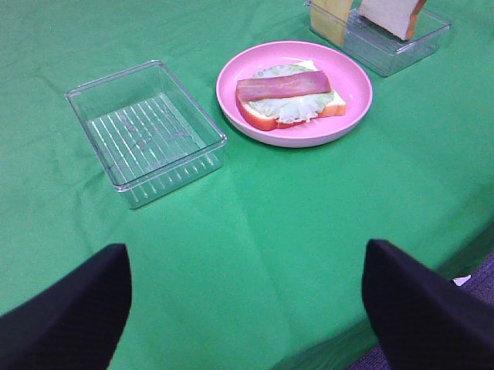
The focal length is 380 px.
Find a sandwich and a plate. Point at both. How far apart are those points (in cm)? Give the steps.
Sandwich: at (285, 95), depth ≈ 50.7 cm
Plate: at (349, 79), depth ≈ 54.9 cm
Difference in the image plane ≈ 10.0 cm
Depth difference = 54.9 - 50.7 = 4.2 cm
Total distance = √(difference in the image plane² + depth difference²) = √(10.0² + 4.2²) = 10.8 cm
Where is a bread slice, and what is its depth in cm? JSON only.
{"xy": [395, 15], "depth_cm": 62.8}
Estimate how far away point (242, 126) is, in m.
0.477
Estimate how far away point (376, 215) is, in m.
0.420
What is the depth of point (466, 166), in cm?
46.4
